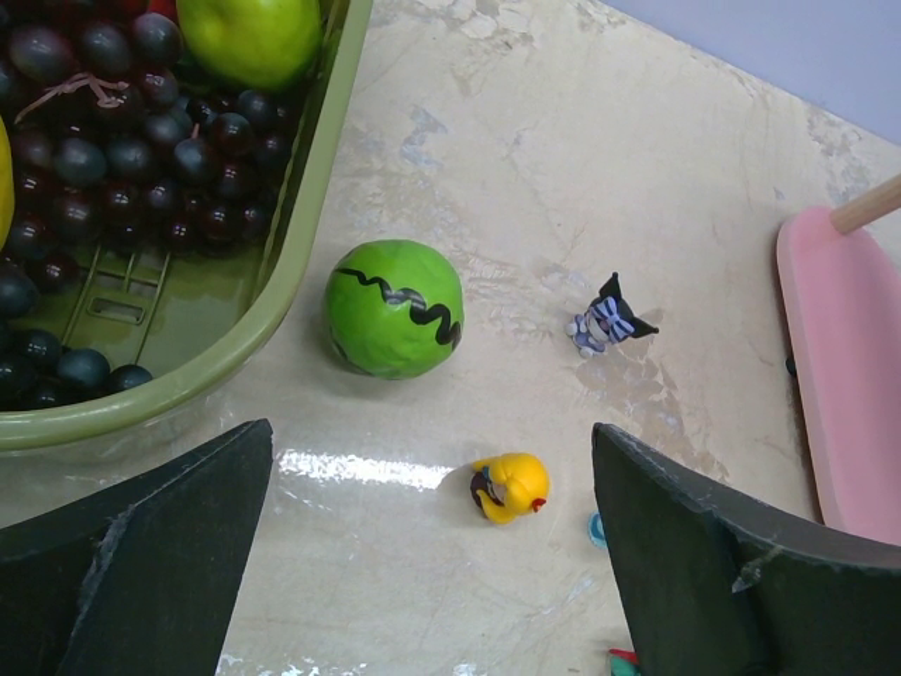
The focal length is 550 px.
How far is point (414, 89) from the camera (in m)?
0.442
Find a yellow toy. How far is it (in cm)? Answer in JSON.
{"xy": [511, 482], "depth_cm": 30.3}
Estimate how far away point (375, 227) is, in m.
0.384
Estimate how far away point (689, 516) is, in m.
0.086
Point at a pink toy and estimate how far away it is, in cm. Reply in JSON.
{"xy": [839, 280], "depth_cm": 54.3}
